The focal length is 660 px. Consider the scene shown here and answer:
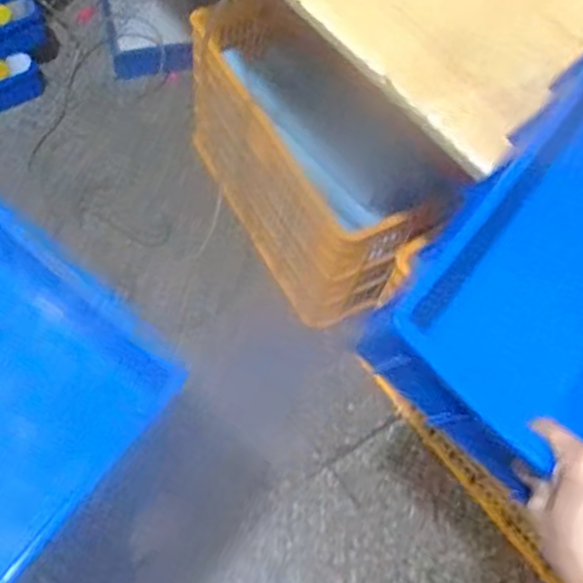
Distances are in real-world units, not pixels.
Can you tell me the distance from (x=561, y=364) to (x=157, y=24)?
5.002ft

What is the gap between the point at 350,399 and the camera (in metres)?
1.415

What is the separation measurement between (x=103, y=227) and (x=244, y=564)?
0.813m

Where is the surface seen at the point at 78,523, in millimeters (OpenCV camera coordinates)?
(-408, 444, 1219)

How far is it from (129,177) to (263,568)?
95.3cm

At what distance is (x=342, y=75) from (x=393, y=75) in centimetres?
49.1

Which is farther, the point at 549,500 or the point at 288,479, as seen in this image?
the point at 288,479

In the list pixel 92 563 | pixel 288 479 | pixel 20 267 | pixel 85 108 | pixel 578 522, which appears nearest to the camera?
pixel 578 522

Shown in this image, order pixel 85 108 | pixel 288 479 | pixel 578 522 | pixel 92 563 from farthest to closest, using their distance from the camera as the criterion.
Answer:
pixel 85 108
pixel 288 479
pixel 92 563
pixel 578 522

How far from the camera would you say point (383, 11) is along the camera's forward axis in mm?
864

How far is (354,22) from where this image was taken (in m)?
0.851

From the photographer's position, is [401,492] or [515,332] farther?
[401,492]

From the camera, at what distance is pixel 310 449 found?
4.478ft

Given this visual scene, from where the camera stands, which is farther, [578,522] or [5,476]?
[5,476]

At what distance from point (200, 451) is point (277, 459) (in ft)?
0.511

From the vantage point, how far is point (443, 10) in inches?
34.39

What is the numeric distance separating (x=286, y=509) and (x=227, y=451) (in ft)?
0.516

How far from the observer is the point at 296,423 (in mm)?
1378

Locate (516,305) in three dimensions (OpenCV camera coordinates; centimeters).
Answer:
(19.9, 1.2, 62.6)

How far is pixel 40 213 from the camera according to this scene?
150.6 cm

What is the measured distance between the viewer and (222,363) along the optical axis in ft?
4.563

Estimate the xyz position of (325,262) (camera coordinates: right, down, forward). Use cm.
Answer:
(6.1, -5.6, 127.5)

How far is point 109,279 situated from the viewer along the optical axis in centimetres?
144.8
